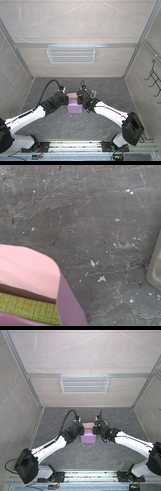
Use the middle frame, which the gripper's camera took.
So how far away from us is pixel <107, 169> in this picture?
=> About 32.5 centimetres
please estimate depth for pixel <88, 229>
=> About 29.4 centimetres
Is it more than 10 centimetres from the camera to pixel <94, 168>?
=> Yes
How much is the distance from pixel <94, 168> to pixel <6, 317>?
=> About 27.4 centimetres
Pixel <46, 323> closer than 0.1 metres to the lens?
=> No
